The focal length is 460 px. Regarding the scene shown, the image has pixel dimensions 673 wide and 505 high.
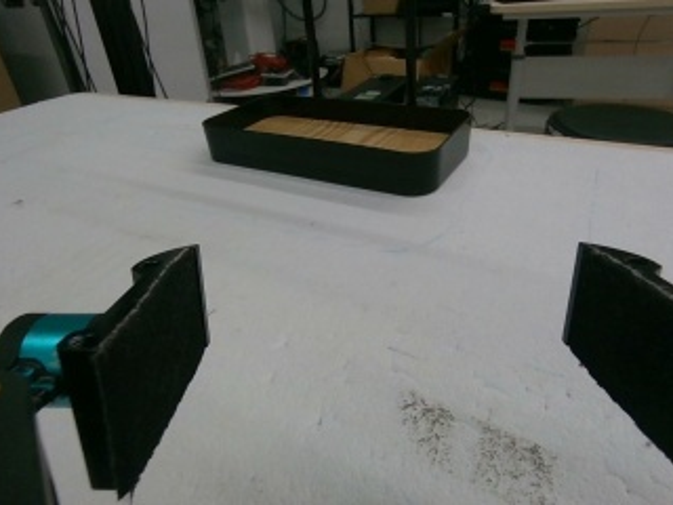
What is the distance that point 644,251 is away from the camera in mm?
229

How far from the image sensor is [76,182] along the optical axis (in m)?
0.36

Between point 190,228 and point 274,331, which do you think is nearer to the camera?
point 274,331

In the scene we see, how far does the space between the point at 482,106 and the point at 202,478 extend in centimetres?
286.0

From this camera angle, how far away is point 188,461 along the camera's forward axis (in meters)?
0.15

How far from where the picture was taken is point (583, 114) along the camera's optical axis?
109.8 centimetres

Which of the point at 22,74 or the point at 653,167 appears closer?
the point at 653,167

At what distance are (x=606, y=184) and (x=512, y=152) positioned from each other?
0.250 feet

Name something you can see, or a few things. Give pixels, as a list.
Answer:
- wooden floor (339, 137)

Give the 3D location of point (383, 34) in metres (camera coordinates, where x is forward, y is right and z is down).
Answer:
(3.065, 0.319, -1.466)

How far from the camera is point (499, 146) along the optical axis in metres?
0.36

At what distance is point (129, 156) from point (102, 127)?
12.5cm

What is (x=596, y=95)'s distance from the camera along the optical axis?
1.66m

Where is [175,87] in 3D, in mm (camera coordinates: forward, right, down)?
(2382, -840, -863)

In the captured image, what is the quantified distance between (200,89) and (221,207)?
246.2 cm

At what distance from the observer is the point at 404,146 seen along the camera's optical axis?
34.7 centimetres

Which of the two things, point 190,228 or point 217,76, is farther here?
point 217,76

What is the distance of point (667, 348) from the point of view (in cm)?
7.4
